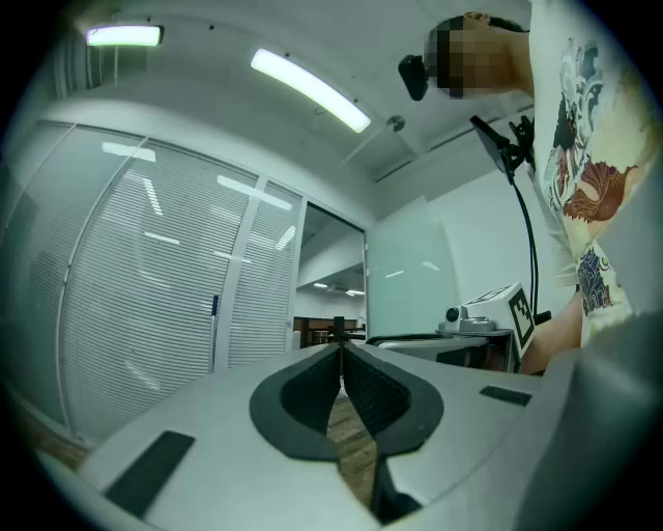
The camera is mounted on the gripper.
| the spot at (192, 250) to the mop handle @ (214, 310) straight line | 0.45 m |
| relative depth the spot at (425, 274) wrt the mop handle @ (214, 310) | 0.55 m |
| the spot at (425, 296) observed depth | 1.35 m |
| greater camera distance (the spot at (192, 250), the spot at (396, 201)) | The spot at (396, 201) |
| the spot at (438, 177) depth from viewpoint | 1.80 m |
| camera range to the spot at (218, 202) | 1.02 m |
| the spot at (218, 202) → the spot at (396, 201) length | 2.38 m |
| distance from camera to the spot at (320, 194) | 1.74 m |
